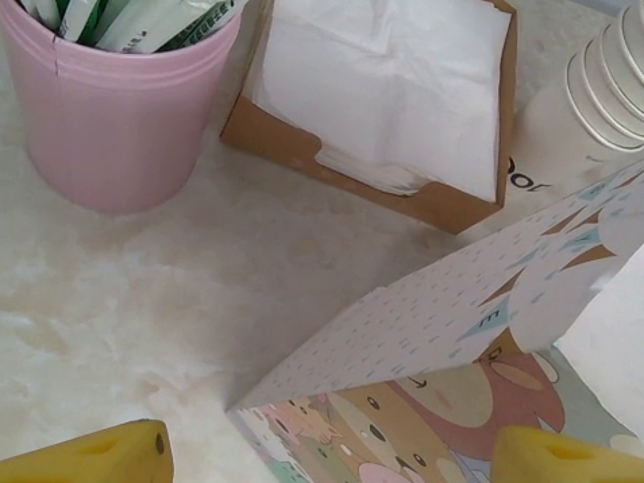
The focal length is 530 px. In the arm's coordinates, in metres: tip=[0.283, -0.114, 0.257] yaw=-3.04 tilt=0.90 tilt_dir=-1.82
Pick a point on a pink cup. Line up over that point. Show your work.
Pink cup: pixel (116, 122)
Going straight down, the gripper lands at: (157, 456)
Gap right in the picture ~ -0.050 m
Gap up in the picture ~ 0.142 m
Picture right, in the arm's axes = (cos(yaw), sin(yaw)) = (cos(-3.04), sin(-3.04)) = (-0.995, -0.101)
Picture up, in the arm's axes = (-sin(yaw), cos(yaw)) = (0.101, -0.995)
Move = gap right * picture right + gap up * picture up = -0.050 * (-0.995, -0.101) + 0.142 * (0.101, -0.995) = (0.064, -0.136) m
Target = tip + move = (0.283, -0.114) + (0.064, -0.136) = (0.347, -0.250) m
Distance to move = sqrt(0.064**2 + (-0.136)**2) = 0.150 m
Lined up to begin with (within 0.02 m)? 0.150 >= 0.02, so no
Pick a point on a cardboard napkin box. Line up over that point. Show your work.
Cardboard napkin box: pixel (251, 130)
Going straight down, the gripper lands at: (157, 456)
Gap right in the picture ~ 0.031 m
Gap up in the picture ~ 0.206 m
Picture right, in the arm's axes = (cos(yaw), sin(yaw)) = (cos(-3.04), sin(-3.04)) = (-0.995, -0.101)
Picture up, in the arm's axes = (-sin(yaw), cos(yaw)) = (0.101, -0.995)
Move = gap right * picture right + gap up * picture up = 0.031 * (-0.995, -0.101) + 0.206 * (0.101, -0.995) = (-0.010, -0.208) m
Target = tip + move = (0.283, -0.114) + (-0.010, -0.208) = (0.273, -0.322) m
Distance to move = sqrt((-0.010)**2 + (-0.208)**2) = 0.208 m
Lined up to begin with (within 0.02 m)? 0.208 >= 0.02, so no
